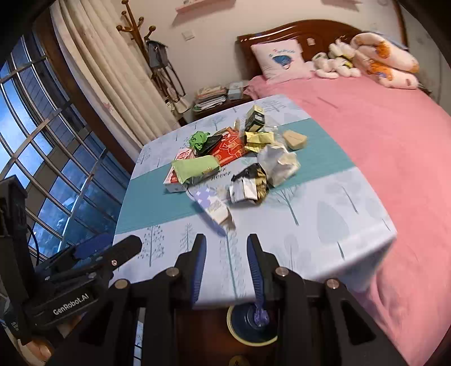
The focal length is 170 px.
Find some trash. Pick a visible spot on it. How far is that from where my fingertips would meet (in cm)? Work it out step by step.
Where the fingertips would meet: pixel (227, 241), depth ≈ 12.9 cm
Trash: pixel (279, 164), depth ≈ 30.1 cm
Ahead = object depth - fingertip depth = 30.1 - 12.9 = 17.2 cm
Right of the fingertips ≈ 9.5 cm
Down from the fingertips ≈ -8.9 cm
Total distance = √(ahead² + right² + down²) = √(17.2² + 9.5² + (-8.9)²) = 21.6 cm
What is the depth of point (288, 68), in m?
0.937
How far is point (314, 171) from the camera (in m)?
0.335
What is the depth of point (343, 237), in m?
0.235
